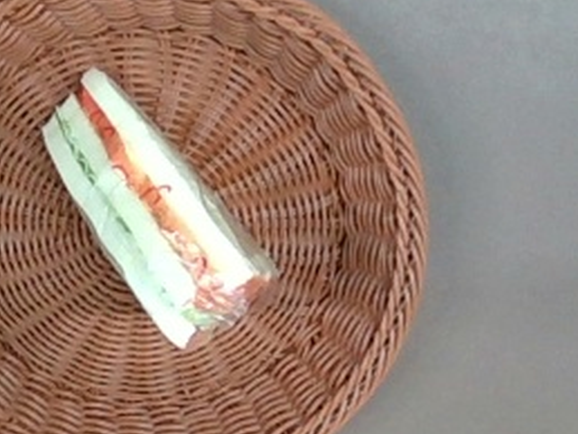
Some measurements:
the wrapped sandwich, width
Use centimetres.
5.5
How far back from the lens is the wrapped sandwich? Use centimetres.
38.3
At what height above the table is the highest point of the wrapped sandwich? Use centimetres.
13.4
